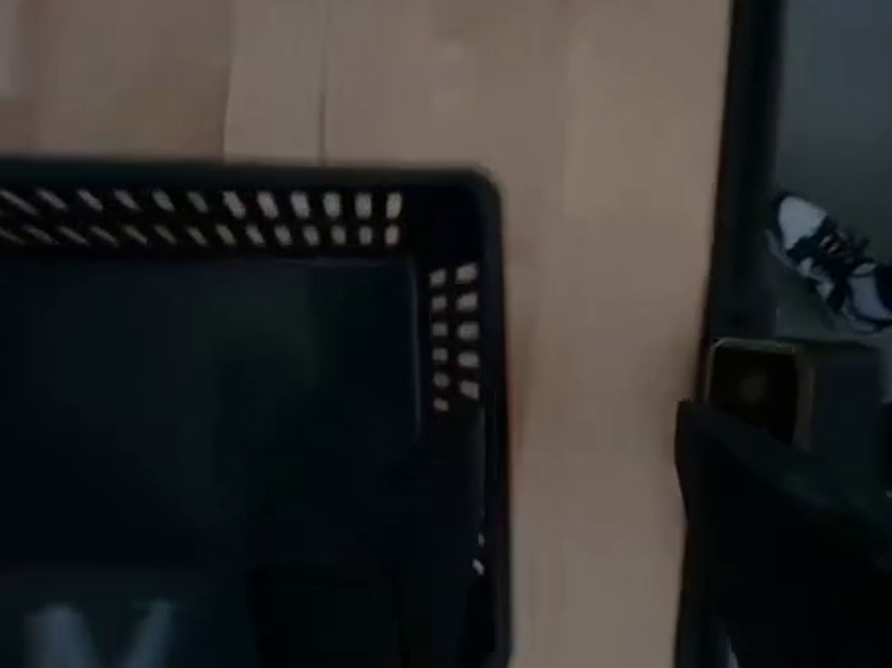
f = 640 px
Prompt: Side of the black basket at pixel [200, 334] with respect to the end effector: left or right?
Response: left

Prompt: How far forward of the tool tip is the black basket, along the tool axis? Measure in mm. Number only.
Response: 63

